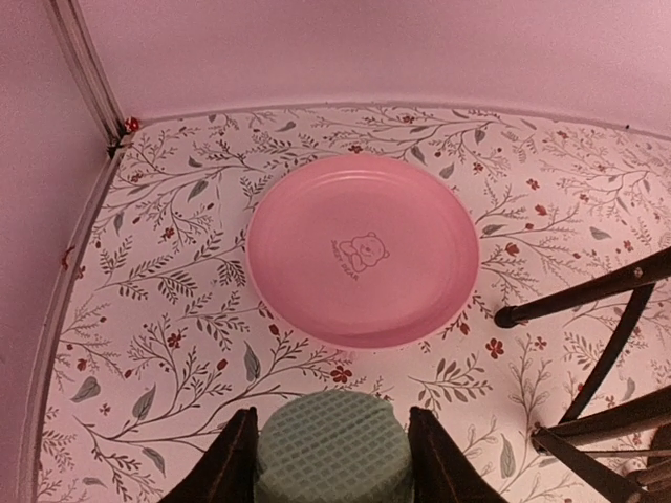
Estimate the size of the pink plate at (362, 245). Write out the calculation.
Physical size ≈ 19.5 cm
Edge pixels: (247, 251), (478, 251)
Size in the image = 478 − 247 = 231 px
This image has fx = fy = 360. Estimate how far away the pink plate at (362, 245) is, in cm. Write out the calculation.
Distance = focal length × physical size / size in the image = 360 × 19.5 / 231 = 30.4 cm
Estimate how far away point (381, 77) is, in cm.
43.3
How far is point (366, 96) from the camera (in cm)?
45.4
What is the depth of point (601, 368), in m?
0.17
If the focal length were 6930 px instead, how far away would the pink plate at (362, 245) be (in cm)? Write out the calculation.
Distance = focal length × physical size / size in the image = 6930 × 19.5 / 231 = 585.0 cm
